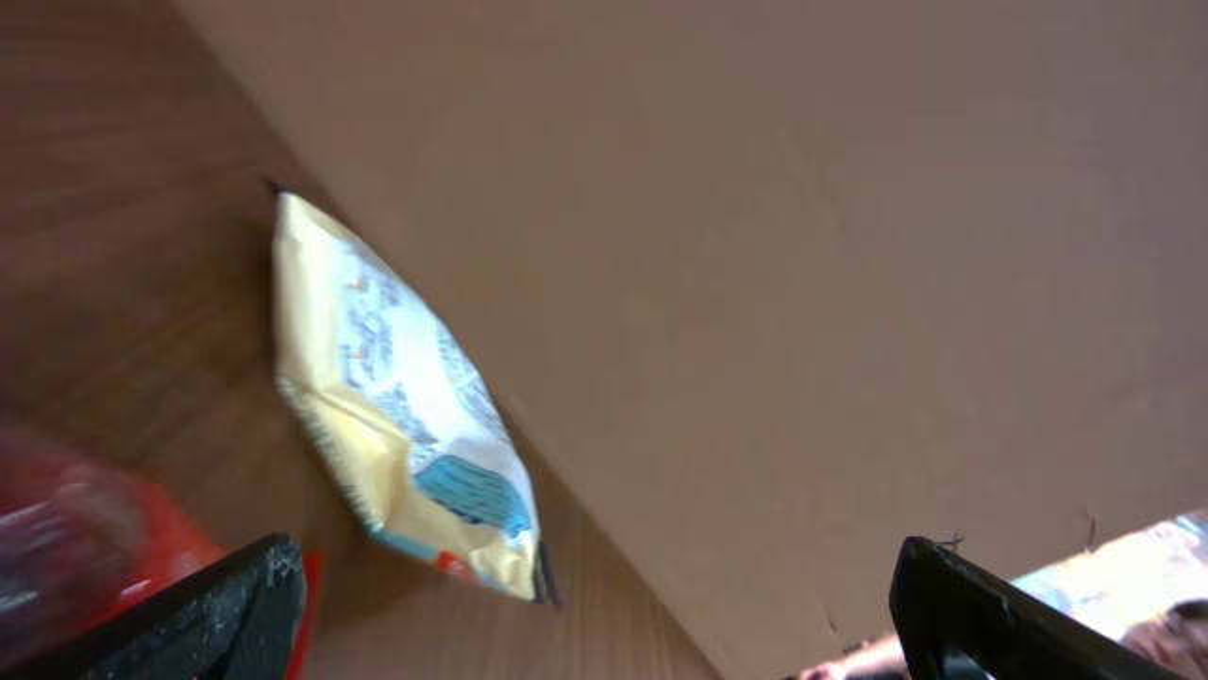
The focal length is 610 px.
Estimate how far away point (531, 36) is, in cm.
34.9
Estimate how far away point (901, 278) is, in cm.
40.8
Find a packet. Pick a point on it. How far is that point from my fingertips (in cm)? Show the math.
Where the fingertips would meet: pixel (596, 564), depth ≈ 9.5 cm
Packet: pixel (380, 384), depth ≈ 27.6 cm
Ahead = object depth − fingertip depth = 27.6 − 9.5 = 18.1 cm
Right of the fingertips ≈ -9.8 cm
Down from the fingertips ≈ -1.4 cm
Total distance = √(ahead² + right² + down²) = √(18.1² + (-9.8)² + (-1.4)²) = 20.6 cm
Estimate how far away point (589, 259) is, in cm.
40.6
